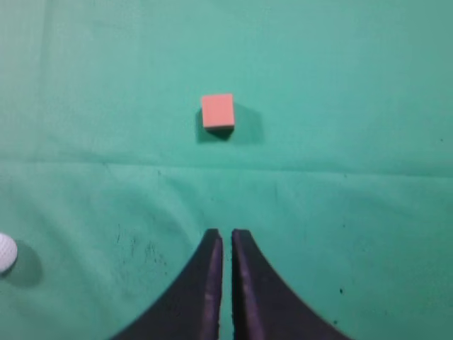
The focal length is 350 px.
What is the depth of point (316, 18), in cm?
37.5
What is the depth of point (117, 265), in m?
0.355
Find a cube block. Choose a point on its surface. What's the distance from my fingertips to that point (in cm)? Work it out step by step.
Where the fingertips would meet: at (224, 230), depth ≈ 12.1 cm
Cube block: at (217, 110), depth ≈ 33.8 cm
Forward = object depth - fingertip depth = 33.8 - 12.1 = 21.7 cm
Right of the fingertips ≈ -0.9 cm
Down from the fingertips ≈ -7.1 cm
Distance = sqrt(forward^2 + right^2 + down^2) = sqrt(21.7^2 + (-0.9)^2 + (-7.1)^2) = 22.8 cm
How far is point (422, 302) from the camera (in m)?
0.343
